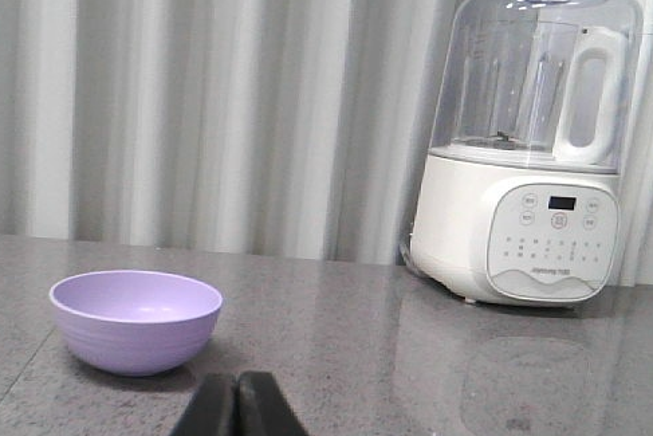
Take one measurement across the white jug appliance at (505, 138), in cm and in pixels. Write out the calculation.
True size ~ 22.4 cm
Endpoints: (433, 131), (620, 151)
Size in the image = sqrt((620 - 433)**2 + (151 - 131)**2) = 188 px
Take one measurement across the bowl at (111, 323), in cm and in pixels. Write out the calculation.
True size ~ 11.5 cm
Endpoints: (56, 323), (215, 323)
Size in the image = 215 - 56 = 159 px
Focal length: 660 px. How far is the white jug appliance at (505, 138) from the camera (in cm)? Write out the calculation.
Distance from the camera = focal length * true size / size in the image = 660 * 22.4 / 188 = 78.6 cm
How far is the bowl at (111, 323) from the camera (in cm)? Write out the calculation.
Distance from the camera = focal length * true size / size in the image = 660 * 11.5 / 159 = 47.7 cm
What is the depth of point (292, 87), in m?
0.936
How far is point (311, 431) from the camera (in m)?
0.451
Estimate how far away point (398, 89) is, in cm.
93.9
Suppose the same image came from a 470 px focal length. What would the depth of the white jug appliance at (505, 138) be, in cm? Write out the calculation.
Distance from the camera = focal length * true size / size in the image = 470 * 22.4 / 188 = 56.0 cm
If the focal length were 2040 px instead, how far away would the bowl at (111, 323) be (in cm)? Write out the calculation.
Distance from the camera = focal length * true size / size in the image = 2040 * 11.5 / 159 = 147.5 cm
